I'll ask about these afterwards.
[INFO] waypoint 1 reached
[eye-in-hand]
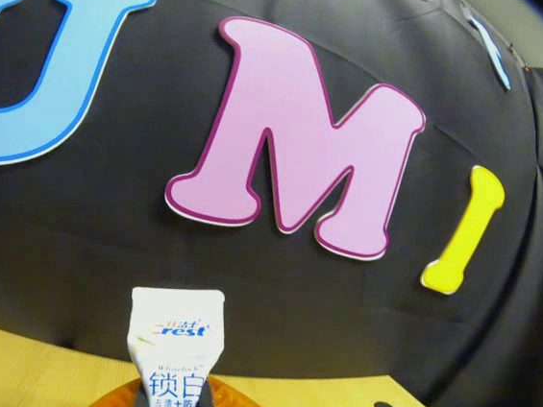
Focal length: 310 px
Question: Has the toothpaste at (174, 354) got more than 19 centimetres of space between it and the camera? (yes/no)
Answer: no

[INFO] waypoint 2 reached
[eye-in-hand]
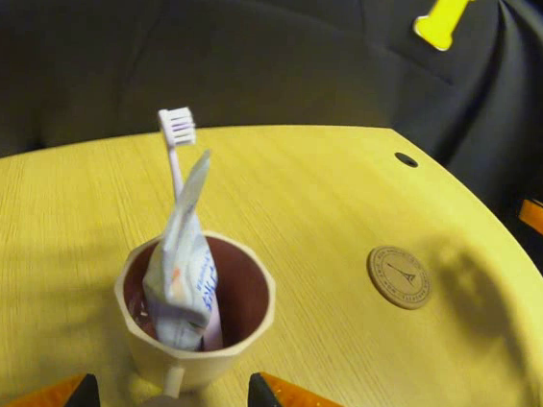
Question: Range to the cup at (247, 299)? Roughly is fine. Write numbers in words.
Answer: sixteen centimetres

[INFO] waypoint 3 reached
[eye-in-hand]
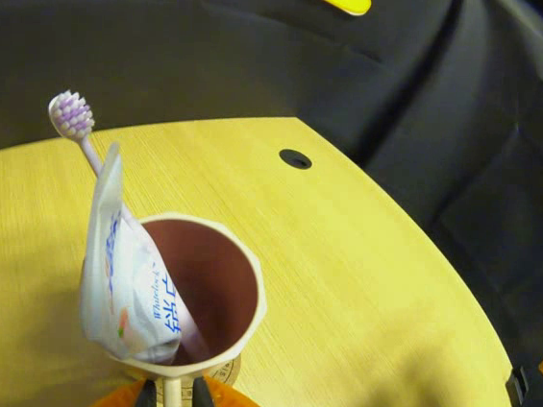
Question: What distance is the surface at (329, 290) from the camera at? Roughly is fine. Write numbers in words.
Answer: thirty-one centimetres

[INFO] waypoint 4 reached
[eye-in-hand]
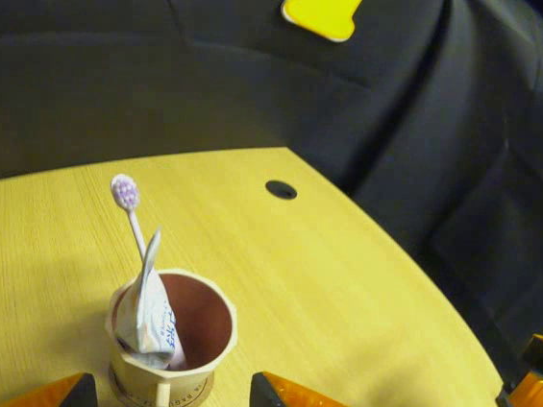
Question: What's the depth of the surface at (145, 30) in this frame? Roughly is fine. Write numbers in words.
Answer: twenty-six centimetres

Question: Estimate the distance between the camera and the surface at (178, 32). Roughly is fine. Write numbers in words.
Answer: twenty-eight centimetres

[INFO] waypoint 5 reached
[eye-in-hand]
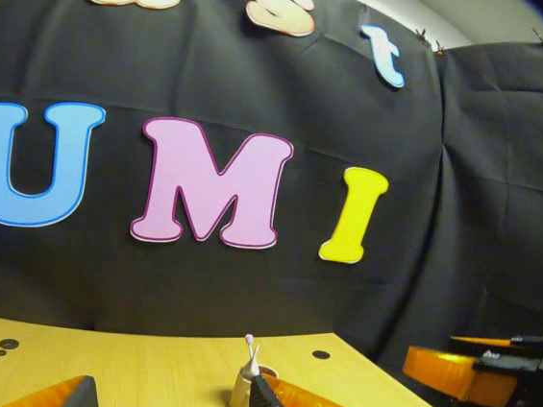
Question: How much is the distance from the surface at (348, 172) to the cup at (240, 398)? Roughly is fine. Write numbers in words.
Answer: sixty-six centimetres

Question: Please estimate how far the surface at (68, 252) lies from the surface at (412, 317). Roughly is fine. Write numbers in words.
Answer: one hundred three centimetres

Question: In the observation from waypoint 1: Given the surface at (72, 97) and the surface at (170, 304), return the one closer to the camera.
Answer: the surface at (170, 304)

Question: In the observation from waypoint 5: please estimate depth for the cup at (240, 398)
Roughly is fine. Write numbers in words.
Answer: forty-four centimetres

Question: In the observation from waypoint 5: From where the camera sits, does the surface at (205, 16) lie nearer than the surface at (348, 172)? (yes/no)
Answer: yes

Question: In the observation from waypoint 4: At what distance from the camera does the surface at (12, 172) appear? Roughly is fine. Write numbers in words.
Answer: twenty-nine centimetres

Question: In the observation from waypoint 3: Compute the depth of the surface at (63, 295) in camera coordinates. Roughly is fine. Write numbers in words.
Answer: twenty centimetres

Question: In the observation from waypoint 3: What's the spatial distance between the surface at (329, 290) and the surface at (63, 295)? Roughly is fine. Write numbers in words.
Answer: twenty-six centimetres

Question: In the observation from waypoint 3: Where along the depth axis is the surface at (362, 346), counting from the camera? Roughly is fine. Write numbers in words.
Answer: twenty-seven centimetres

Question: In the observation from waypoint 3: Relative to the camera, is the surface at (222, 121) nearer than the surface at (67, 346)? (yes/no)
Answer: no

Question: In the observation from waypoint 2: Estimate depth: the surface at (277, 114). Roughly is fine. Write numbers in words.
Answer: forty-eight centimetres

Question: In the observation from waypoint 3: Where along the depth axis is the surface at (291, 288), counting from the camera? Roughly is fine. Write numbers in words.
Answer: twenty-nine centimetres

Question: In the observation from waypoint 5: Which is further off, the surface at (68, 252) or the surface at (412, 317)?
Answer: the surface at (412, 317)

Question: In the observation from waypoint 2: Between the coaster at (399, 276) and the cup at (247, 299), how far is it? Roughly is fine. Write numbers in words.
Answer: twenty-three centimetres

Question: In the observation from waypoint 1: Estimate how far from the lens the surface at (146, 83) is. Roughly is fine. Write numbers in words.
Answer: thirty-one centimetres

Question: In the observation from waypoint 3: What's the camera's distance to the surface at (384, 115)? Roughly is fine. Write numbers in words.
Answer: sixty-eight centimetres

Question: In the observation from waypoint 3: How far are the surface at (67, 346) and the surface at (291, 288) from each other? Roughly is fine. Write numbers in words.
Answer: twenty-one centimetres

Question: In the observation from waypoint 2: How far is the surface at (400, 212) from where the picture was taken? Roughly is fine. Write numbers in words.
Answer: forty-three centimetres

